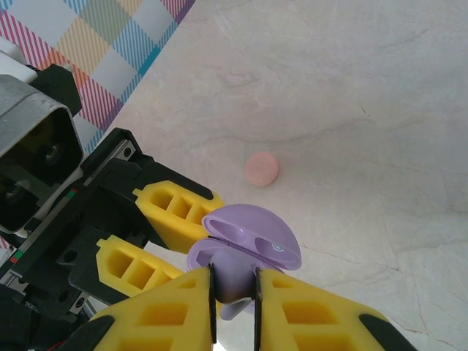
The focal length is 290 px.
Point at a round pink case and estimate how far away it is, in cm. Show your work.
Pixel: (261, 170)
Endpoints: (245, 169), (279, 169)
Size in the image = 279 - 245 = 34 px
True size ~ 4.8 cm
Depth = focal length * true size / size in the image = 290 * 4.8 / 34 = 40.9 cm
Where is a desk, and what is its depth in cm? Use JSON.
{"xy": [380, 110], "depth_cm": 36.5}
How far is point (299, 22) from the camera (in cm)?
50.2
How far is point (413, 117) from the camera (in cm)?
34.1
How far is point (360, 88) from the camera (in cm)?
39.1
